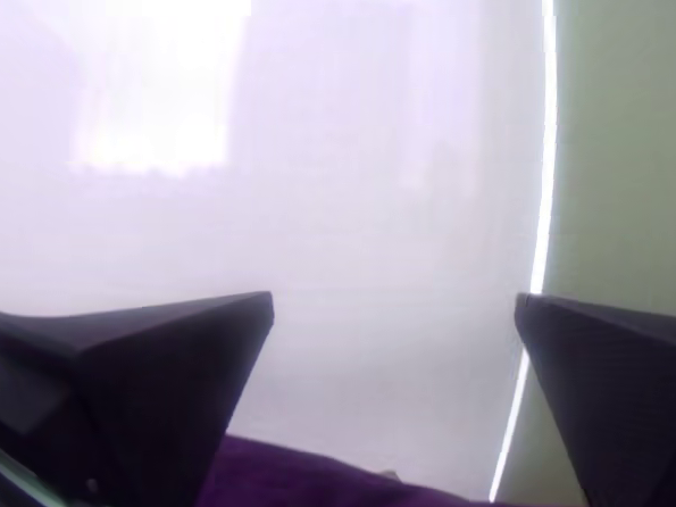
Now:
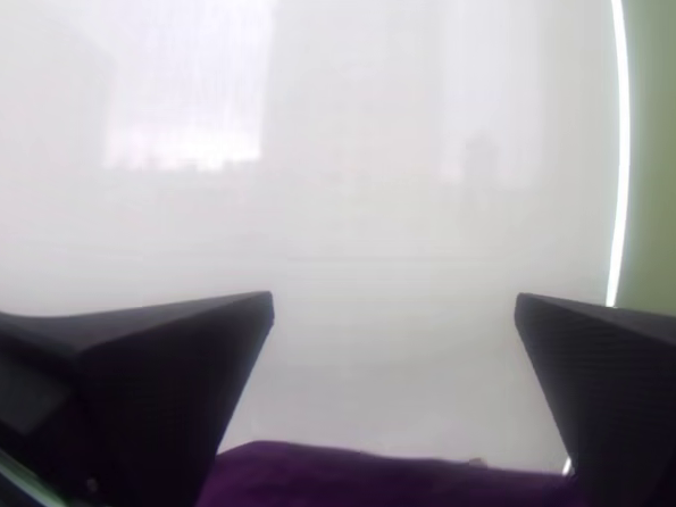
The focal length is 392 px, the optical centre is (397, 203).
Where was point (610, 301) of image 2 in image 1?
hidden
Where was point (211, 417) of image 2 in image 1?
on the gripper
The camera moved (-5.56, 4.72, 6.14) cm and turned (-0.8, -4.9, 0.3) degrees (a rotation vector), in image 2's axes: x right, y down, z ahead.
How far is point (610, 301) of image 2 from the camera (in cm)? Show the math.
Same point in image 1: hidden, so can't triangulate
Depth ≈ 57.9 cm
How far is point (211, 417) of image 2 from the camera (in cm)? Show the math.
Same point in image 1: it moves with the camera, so can't triangulate
Depth ≈ 6.9 cm
